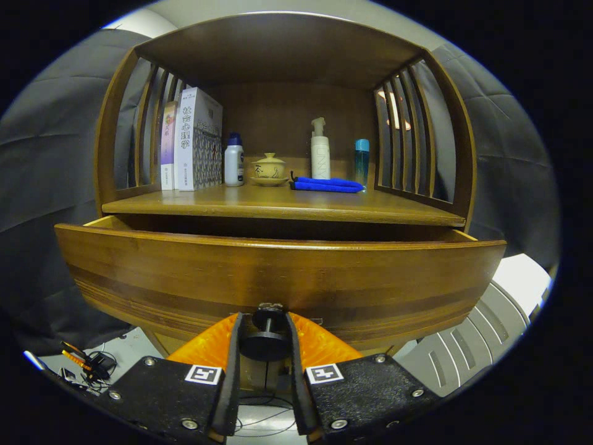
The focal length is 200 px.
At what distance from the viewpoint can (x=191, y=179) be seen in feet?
1.069

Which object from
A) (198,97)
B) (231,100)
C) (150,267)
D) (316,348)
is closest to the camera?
(316,348)

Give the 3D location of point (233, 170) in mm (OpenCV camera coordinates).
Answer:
(-129, -126, 396)

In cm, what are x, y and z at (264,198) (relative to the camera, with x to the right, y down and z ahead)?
(-4.1, -3.6, 26.3)

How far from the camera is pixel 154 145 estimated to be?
311 millimetres

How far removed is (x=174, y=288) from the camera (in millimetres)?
134

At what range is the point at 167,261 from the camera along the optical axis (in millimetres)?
127

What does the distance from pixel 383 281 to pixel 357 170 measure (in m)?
0.377

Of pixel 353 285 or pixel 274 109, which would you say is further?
pixel 274 109

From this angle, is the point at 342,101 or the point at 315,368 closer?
the point at 315,368

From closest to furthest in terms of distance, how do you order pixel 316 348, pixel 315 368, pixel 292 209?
1. pixel 315 368
2. pixel 316 348
3. pixel 292 209

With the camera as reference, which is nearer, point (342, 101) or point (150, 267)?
point (150, 267)

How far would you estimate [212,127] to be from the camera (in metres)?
0.385

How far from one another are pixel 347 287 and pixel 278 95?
1.882ft

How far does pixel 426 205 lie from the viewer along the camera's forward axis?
0.310 meters

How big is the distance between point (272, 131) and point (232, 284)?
493mm

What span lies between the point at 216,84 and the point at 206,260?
1.988ft

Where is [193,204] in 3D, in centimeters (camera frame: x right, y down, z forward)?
(-11.7, -2.5, 21.1)

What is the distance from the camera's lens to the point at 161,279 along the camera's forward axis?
131 mm

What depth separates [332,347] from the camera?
8.5 centimetres

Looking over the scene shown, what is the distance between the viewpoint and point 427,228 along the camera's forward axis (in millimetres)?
256

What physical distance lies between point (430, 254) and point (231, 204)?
0.669 ft

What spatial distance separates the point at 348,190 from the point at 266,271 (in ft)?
0.993
